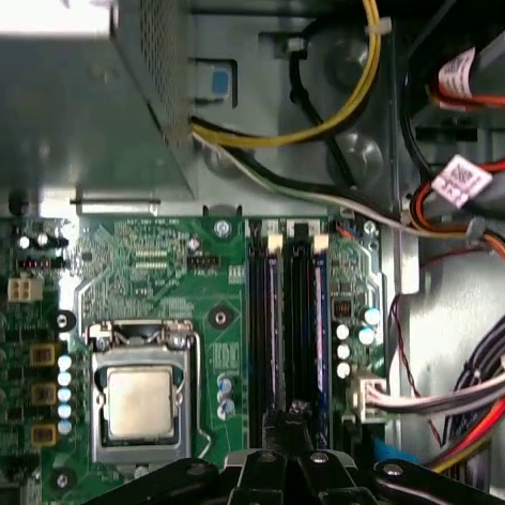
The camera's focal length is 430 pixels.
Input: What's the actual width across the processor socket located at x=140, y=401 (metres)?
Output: 0.031 metres
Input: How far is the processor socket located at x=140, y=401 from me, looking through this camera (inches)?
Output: 7.7 inches
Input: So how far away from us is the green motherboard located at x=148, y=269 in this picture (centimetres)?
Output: 20.4 centimetres
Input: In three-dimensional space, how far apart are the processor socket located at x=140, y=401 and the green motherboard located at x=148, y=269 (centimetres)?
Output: 6.2 centimetres
